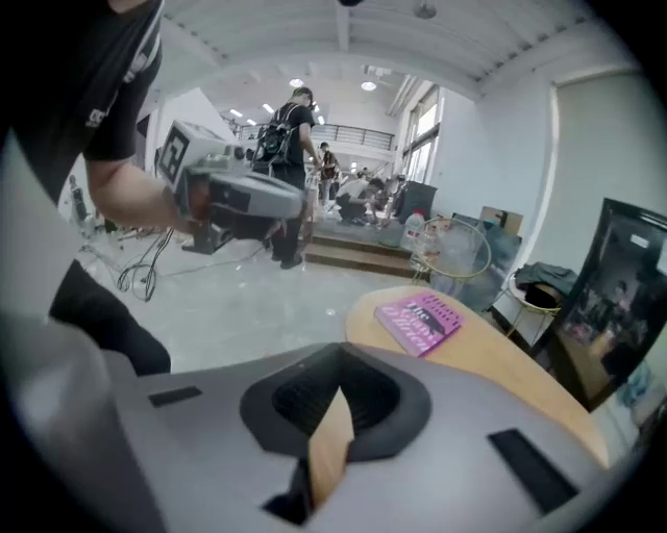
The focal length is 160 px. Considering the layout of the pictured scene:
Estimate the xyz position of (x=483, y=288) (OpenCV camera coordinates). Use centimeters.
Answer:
(129.4, 22.6, 111.9)

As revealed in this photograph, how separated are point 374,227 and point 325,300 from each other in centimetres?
182.5

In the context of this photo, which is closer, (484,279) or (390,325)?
(390,325)

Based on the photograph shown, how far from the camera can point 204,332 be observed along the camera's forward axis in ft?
2.26

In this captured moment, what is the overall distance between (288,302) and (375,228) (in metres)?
1.96

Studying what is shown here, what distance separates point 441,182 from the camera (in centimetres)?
239.0

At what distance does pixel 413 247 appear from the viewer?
1.96 m

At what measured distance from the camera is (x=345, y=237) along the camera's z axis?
79.54 inches

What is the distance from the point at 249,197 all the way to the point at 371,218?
9.737 ft

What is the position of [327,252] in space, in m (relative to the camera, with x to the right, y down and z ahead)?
(-0.141, -0.132, 1.766)

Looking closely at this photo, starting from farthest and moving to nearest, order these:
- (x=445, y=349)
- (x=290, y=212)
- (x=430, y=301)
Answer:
(x=430, y=301)
(x=445, y=349)
(x=290, y=212)

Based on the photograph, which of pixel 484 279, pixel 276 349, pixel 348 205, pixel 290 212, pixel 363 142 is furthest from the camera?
pixel 363 142

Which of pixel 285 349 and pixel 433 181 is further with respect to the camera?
pixel 433 181

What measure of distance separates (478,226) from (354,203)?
185.8cm

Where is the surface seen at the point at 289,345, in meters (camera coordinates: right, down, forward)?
(-0.274, 0.438, 0.766)

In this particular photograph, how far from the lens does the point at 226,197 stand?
128 millimetres

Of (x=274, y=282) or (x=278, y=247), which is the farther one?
(x=278, y=247)

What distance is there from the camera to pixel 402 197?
90.16 inches

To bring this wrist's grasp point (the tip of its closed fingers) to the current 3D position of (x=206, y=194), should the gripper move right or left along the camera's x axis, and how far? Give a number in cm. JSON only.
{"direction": "left", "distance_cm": 13.1}

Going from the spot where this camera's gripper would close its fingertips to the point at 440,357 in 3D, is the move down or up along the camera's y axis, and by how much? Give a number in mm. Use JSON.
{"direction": "down", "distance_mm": 168}

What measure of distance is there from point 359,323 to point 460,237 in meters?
1.38

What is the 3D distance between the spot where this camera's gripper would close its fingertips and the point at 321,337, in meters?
0.84

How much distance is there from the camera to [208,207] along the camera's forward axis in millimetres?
135

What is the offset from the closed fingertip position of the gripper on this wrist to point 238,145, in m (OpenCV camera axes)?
(-0.122, -0.203, 0.042)

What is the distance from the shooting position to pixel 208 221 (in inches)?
5.72

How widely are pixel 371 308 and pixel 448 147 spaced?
338.4cm

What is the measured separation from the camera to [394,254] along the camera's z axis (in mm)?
1943
